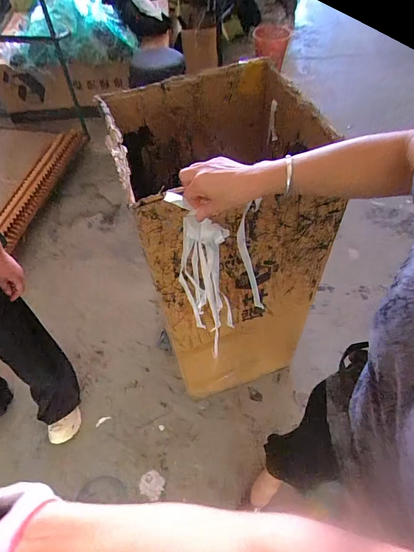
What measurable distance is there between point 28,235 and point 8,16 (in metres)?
1.487

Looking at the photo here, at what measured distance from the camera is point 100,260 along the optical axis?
1.761 m

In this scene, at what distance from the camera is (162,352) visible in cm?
144.8

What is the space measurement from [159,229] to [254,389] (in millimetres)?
928

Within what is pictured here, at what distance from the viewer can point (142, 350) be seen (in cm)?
143.6

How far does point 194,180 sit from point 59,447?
3.995ft

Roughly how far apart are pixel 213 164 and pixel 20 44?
196.2 cm

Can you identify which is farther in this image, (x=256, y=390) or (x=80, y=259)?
(x=80, y=259)

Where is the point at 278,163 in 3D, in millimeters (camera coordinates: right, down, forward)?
(101, -159, 492)

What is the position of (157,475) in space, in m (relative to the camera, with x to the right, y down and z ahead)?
(-0.168, 0.680, 1.187)

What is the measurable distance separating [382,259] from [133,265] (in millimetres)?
1184

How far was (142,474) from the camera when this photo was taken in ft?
3.918

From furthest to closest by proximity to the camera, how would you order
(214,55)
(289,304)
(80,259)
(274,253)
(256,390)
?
(214,55) > (80,259) > (256,390) > (289,304) > (274,253)

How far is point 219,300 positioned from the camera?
0.858 m

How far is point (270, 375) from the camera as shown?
53.37 inches

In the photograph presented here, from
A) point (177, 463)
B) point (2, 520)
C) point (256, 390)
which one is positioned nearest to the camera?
point (2, 520)

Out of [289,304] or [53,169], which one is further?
[53,169]

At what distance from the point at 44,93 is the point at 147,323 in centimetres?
194.3

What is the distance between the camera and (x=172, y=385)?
1382 mm

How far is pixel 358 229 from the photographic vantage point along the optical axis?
158.3 cm

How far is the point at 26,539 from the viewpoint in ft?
1.011

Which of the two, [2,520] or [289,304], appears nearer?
[2,520]

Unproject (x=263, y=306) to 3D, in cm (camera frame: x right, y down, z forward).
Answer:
(15.6, 8.2, 95.6)
